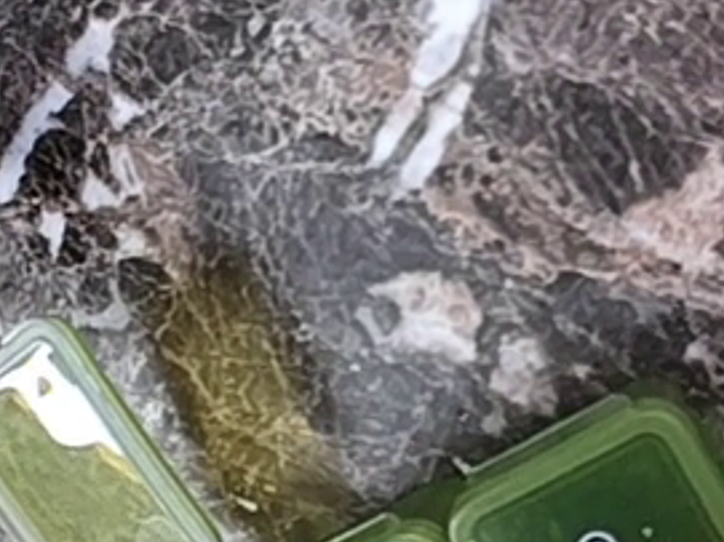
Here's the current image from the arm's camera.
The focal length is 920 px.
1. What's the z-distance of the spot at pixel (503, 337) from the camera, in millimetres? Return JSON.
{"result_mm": 117}
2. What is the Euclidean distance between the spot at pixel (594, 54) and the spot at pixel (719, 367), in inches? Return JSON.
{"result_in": 1.6}
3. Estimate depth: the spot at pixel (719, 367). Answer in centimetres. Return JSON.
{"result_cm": 10.6}
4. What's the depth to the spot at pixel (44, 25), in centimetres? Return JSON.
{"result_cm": 13.9}
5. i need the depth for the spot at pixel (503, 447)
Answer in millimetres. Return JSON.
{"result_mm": 118}
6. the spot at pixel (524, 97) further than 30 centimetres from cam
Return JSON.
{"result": false}
